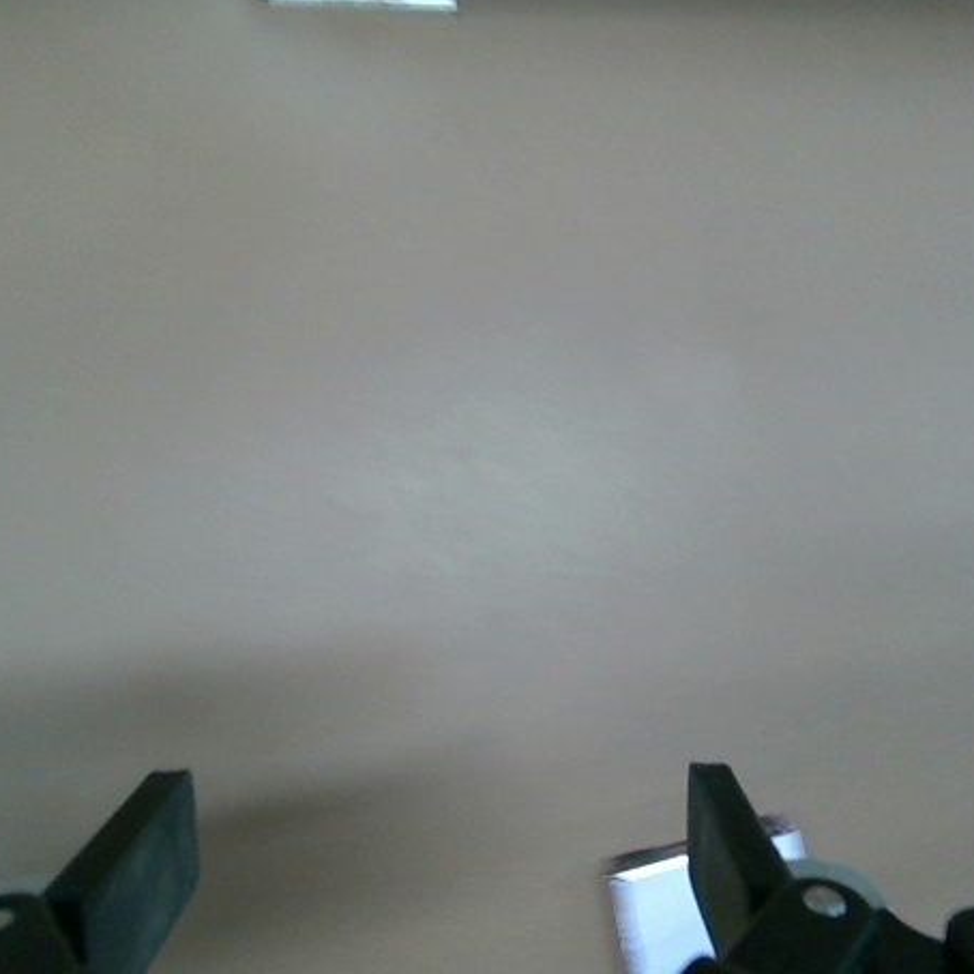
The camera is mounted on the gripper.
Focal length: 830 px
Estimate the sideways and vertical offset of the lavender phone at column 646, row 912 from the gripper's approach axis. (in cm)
Right by 6.9 centimeters / down by 12.8 centimeters.

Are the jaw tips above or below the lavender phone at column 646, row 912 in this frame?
Above.

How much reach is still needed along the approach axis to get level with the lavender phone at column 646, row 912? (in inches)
6.0 inches.

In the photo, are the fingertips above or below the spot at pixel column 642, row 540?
Below.

